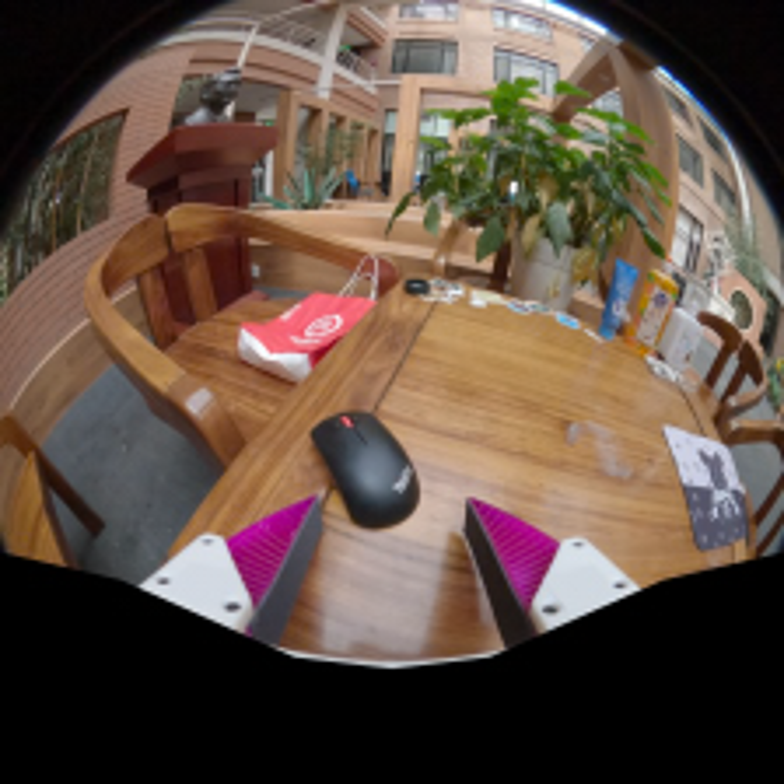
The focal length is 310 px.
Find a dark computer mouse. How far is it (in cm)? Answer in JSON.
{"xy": [376, 481], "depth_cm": 19.4}
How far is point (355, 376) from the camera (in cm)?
31.7
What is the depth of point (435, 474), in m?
0.231
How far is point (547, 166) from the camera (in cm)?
60.0
